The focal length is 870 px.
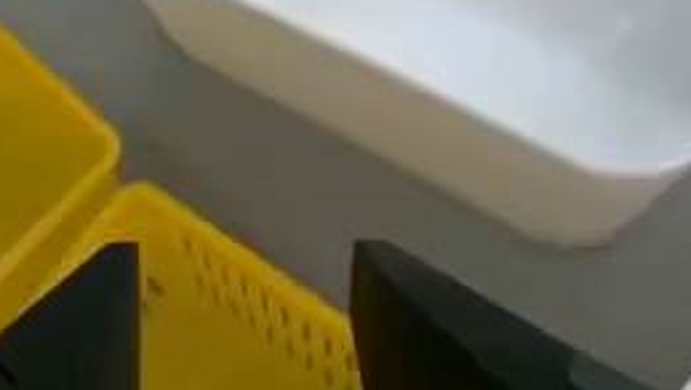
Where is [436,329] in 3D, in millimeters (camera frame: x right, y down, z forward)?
(8, 12, 83)

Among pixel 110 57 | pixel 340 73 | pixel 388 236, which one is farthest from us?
pixel 110 57

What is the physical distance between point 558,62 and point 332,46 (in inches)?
4.77

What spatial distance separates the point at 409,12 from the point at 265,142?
7.3cm

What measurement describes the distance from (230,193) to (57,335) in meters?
0.227

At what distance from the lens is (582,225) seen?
266mm

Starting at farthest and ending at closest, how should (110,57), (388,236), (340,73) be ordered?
(110,57)
(388,236)
(340,73)

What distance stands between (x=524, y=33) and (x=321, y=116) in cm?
8.1

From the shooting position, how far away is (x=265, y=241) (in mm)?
297

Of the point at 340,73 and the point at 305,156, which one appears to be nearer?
the point at 340,73

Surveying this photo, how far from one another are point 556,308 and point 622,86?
0.262 feet

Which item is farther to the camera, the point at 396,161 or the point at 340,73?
the point at 396,161

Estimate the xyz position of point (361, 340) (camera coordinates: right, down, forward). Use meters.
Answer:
(0.001, 0.016, 0.103)

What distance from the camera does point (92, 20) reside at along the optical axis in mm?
335

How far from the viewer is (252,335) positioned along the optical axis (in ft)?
0.937

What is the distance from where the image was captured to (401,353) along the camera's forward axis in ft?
0.302

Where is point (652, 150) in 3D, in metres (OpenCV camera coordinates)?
(0.095, -0.015, 0.299)

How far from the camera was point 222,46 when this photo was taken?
0.285 meters

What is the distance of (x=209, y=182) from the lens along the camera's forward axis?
12.02 inches

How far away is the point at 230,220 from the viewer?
11.81 inches

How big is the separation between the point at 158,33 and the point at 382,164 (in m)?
0.102

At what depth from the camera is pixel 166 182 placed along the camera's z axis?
306 millimetres
